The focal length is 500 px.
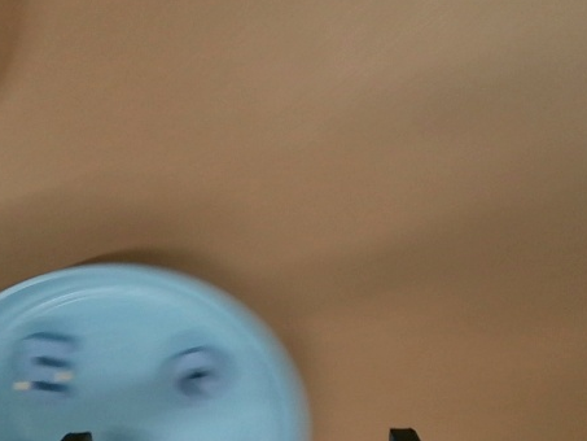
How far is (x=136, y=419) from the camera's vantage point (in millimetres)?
270

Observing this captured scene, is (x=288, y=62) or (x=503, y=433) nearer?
(x=288, y=62)

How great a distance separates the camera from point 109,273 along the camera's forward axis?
0.241 m

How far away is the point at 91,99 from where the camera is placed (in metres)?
0.249

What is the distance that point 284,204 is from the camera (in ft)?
0.895

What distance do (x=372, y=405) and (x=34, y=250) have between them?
212 millimetres

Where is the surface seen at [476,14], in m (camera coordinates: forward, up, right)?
(0.275, 0.108, 0.096)

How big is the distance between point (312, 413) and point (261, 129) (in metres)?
0.168

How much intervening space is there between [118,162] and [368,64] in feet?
0.457

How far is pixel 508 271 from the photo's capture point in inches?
11.88

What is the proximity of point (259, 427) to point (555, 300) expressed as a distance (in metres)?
0.196

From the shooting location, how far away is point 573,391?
0.324 metres

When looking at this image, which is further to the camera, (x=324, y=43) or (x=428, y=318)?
(x=428, y=318)

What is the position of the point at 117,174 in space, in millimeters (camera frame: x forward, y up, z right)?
(256, 23, -90)

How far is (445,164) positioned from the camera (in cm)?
28.5

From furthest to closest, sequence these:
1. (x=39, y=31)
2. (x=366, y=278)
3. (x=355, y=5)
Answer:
(x=366, y=278)
(x=355, y=5)
(x=39, y=31)

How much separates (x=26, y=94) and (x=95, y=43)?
0.042m

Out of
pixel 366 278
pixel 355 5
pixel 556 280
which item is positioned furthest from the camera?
pixel 556 280

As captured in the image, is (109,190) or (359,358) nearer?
(109,190)

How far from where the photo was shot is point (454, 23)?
274mm

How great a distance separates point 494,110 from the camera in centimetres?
28.5

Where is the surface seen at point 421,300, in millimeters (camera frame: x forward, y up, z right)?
(295, -47, 75)

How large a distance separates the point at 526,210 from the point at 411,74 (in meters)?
0.105
